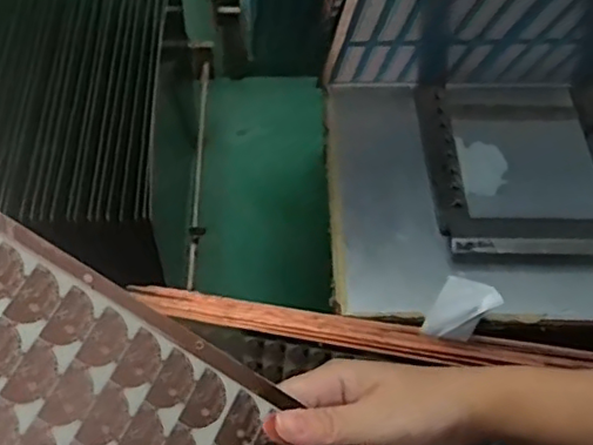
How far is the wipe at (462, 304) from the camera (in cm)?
55.6
